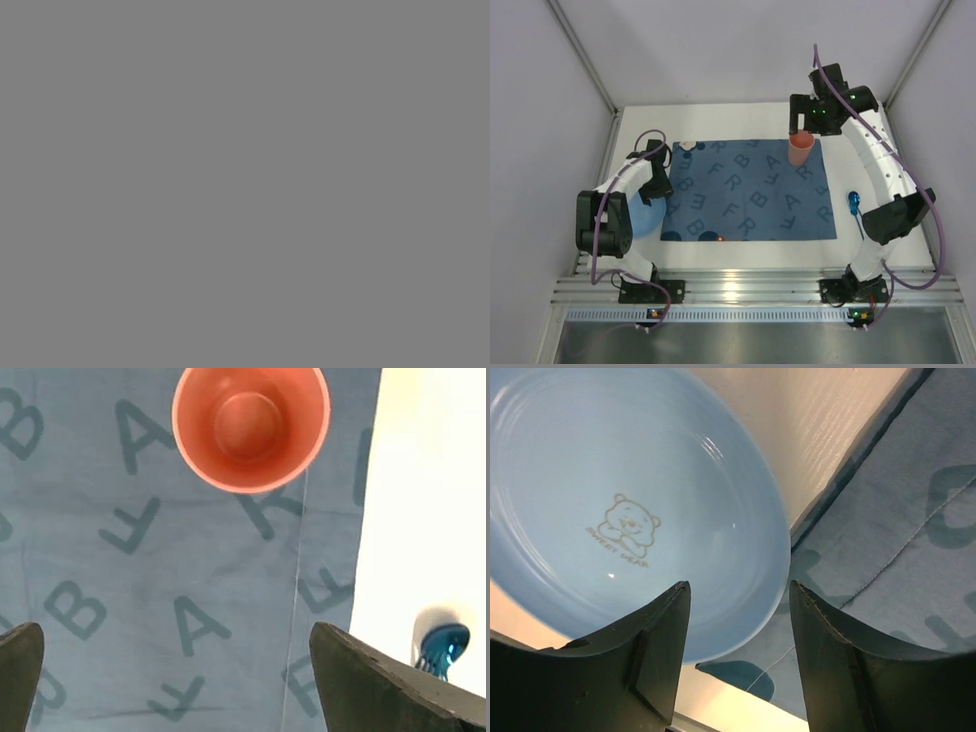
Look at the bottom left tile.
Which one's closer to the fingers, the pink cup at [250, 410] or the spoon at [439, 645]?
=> the pink cup
